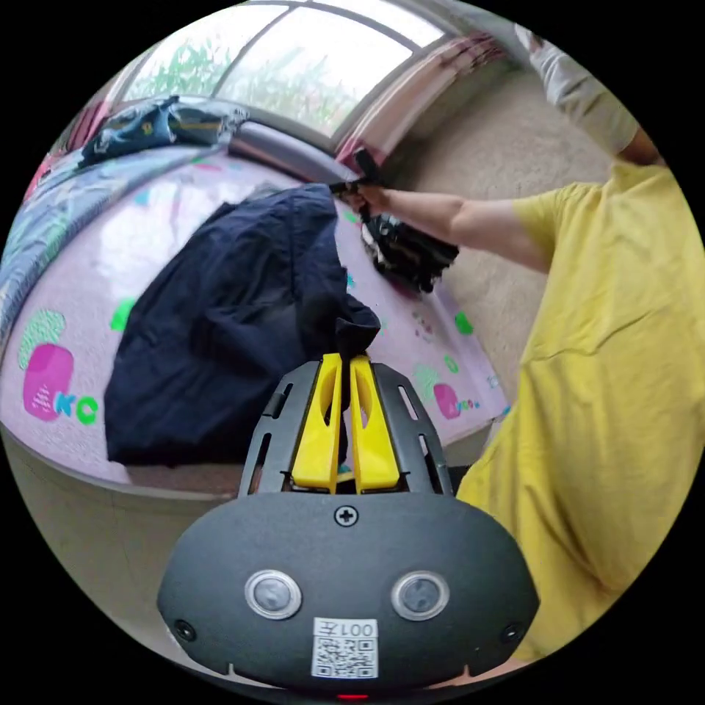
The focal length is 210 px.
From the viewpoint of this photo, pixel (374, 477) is 2.5in away.
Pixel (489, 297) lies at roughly 32.8in from the camera.
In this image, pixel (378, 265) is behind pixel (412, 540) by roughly 29.8in.
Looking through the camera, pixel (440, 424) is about 20.3in away.
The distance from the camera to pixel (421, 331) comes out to 29.6in.
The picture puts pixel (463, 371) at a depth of 31.4in.
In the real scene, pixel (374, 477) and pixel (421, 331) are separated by 29.3in, point to point.
